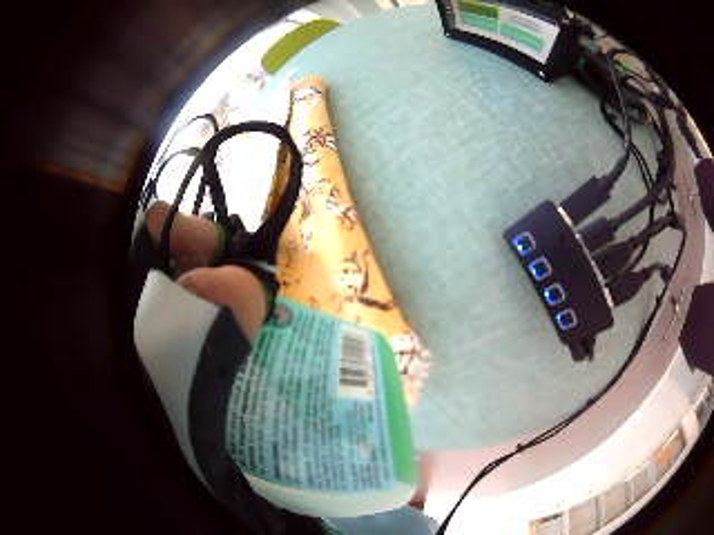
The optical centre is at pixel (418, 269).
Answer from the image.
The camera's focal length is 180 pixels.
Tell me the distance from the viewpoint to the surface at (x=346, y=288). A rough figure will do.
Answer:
13 cm
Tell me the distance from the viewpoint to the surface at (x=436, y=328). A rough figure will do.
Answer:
15 cm
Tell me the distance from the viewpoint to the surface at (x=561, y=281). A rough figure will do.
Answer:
9 cm
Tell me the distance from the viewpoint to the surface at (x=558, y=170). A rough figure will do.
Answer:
10 cm
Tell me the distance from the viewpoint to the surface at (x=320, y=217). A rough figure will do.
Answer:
13 cm
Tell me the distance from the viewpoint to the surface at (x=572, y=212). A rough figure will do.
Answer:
8 cm
